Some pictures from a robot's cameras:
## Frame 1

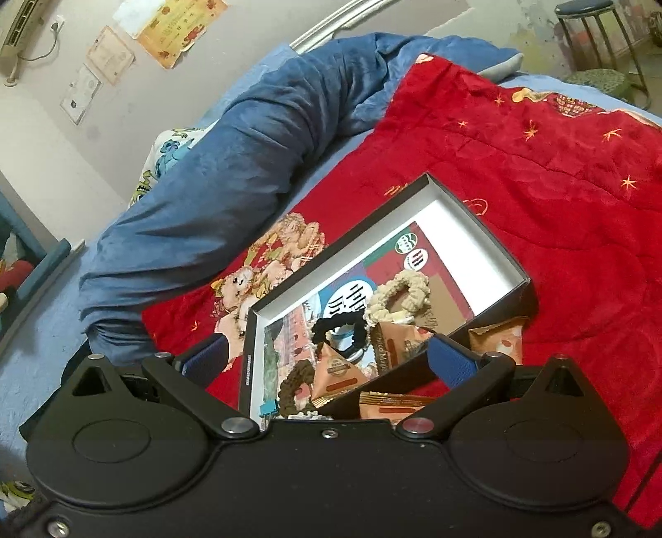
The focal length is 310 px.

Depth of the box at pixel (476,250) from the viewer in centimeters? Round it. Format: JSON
{"result_cm": 28}
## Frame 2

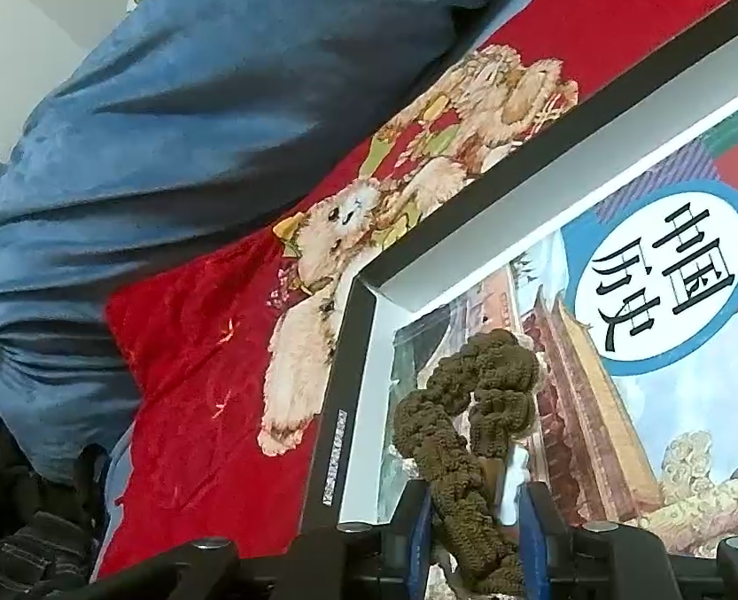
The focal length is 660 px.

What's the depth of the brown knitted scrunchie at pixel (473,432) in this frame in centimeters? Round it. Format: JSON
{"result_cm": 15}
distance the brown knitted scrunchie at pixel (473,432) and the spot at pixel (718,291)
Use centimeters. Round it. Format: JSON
{"result_cm": 10}
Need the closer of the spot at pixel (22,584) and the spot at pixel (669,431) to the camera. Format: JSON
{"result": "spot at pixel (669,431)"}
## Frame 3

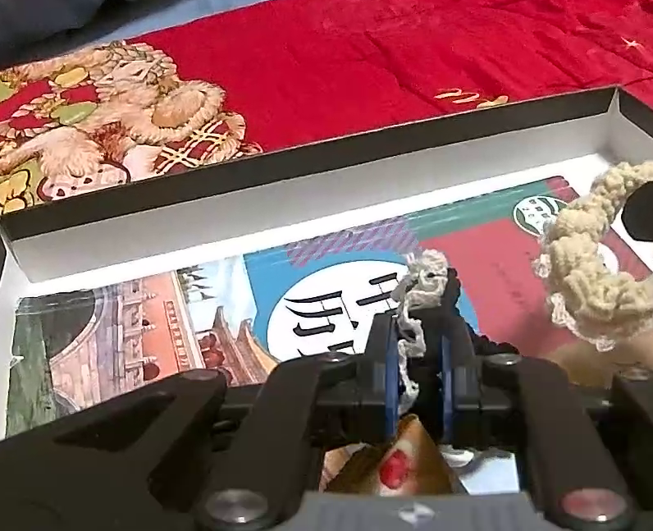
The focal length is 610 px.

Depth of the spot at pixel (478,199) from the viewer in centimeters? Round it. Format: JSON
{"result_cm": 27}
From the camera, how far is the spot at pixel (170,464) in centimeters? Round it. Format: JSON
{"result_cm": 8}
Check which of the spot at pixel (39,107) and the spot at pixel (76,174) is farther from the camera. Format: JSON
{"result": "spot at pixel (39,107)"}
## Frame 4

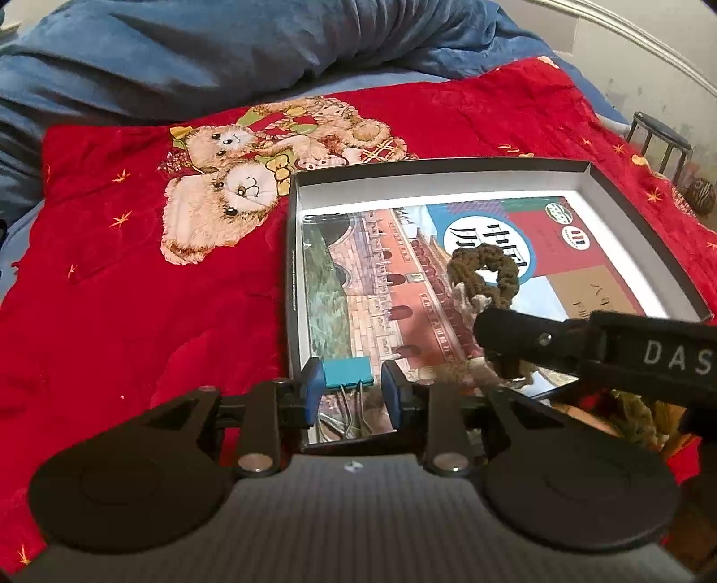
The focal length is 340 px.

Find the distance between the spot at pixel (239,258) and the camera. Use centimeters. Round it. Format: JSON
{"result_cm": 26}
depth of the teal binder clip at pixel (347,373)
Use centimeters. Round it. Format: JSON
{"result_cm": 18}
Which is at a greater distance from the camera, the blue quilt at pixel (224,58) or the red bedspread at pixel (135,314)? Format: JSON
{"result": "blue quilt"}
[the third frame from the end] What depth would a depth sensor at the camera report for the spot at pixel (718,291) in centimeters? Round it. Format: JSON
{"result_cm": 19}
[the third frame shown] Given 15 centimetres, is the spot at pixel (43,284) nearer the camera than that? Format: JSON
{"result": false}
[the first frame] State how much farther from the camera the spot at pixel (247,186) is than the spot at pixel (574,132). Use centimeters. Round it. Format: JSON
{"result_cm": 44}
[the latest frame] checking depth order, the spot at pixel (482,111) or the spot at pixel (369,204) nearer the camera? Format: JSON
{"result": "spot at pixel (369,204)"}
